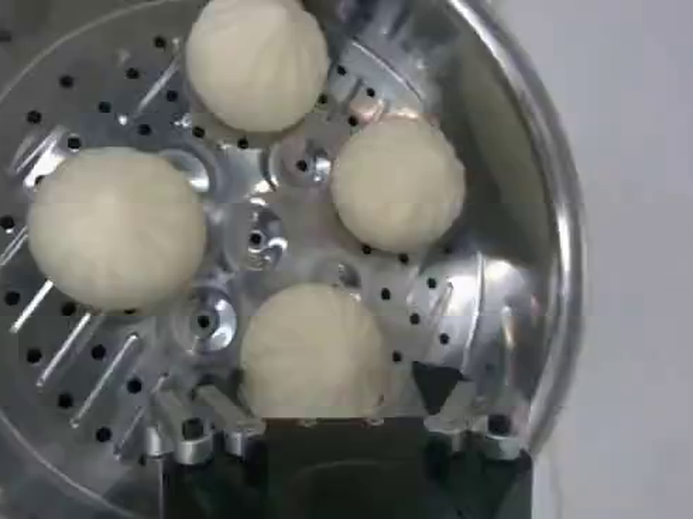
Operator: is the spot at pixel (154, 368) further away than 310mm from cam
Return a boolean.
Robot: false
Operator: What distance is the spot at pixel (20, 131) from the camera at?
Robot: about 210mm
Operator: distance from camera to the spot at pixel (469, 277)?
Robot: about 279mm
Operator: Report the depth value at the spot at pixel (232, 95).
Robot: about 221mm
